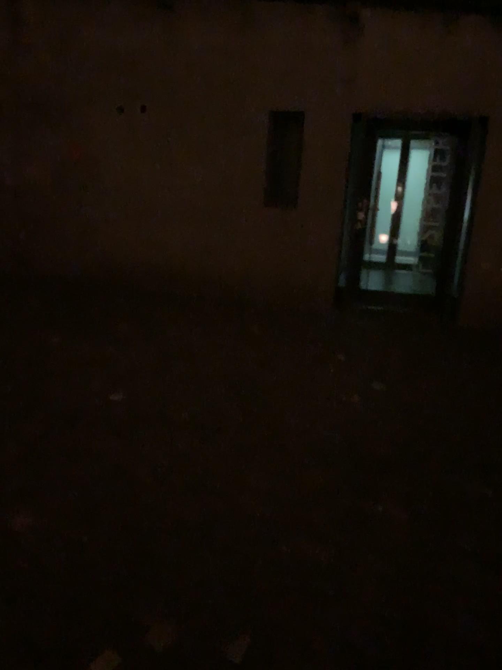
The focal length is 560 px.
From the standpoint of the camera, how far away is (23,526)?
2232 mm

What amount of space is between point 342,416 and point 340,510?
953mm

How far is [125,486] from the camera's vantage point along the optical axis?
8.26 ft

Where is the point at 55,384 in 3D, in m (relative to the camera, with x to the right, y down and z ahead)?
(-1.23, 0.36, 3.54)

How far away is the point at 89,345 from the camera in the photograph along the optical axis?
4.23 m

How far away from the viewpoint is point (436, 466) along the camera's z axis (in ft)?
9.20

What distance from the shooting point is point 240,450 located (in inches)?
113

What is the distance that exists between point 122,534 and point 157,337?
2397 mm

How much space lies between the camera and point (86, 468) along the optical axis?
2.65 metres

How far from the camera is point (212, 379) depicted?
3.76 m

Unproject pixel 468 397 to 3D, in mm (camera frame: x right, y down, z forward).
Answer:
(1417, 456, 3652)

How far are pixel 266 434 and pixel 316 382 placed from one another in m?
0.85

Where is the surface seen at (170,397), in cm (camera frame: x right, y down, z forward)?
(-49, 43, 345)

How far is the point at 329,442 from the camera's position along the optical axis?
3.00 metres

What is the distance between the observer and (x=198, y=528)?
226 centimetres
